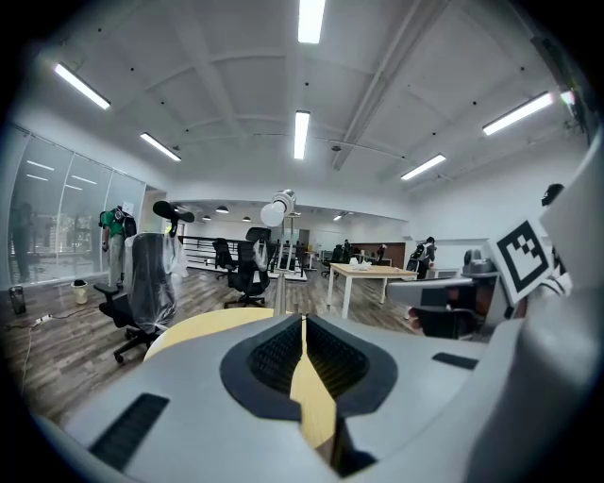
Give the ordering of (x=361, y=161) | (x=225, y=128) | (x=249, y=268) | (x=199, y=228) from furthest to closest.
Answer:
(x=199, y=228), (x=361, y=161), (x=225, y=128), (x=249, y=268)

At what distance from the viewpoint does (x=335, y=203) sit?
3.93m

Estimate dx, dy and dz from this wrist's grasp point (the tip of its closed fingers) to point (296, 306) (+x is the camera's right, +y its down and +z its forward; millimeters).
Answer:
(-129, 1014, 2178)

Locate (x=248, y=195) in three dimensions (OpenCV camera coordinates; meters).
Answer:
(-1.569, -1.354, 3.778)

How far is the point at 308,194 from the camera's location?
388.7 cm

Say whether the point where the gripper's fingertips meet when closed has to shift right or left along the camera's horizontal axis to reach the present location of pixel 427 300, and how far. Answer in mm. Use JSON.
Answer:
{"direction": "right", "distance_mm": 127}

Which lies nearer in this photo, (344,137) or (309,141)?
(344,137)

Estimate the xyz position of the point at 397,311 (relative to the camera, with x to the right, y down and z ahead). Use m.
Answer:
(1.655, 1.213, 2.101)

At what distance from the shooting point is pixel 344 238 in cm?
569.4

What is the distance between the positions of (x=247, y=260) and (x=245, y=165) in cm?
343.6

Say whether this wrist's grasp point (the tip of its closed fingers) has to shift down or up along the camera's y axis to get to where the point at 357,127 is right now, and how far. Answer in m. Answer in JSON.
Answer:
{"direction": "up", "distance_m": 2.486}

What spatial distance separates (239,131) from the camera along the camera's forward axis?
2.83 metres

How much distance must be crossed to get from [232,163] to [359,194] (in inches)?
155.62

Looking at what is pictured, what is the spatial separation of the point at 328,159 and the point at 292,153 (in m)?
1.07

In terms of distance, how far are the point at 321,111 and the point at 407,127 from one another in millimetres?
1780

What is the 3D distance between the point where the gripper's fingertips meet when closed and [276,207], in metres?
0.24

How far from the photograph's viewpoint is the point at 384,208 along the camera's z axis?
401.8cm

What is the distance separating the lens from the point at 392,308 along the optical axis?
226.9cm

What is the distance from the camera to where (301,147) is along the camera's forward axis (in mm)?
2353

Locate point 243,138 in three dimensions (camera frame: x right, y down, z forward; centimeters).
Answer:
(-158.6, -278.7, 309.5)

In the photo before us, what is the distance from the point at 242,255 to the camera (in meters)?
1.67

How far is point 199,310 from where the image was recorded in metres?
1.62

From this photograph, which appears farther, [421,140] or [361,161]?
[361,161]

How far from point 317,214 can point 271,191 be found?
7.858ft

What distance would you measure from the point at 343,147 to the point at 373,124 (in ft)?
3.01

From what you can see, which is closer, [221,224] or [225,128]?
[225,128]

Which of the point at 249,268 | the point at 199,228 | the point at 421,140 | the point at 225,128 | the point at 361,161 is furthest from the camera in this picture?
the point at 199,228
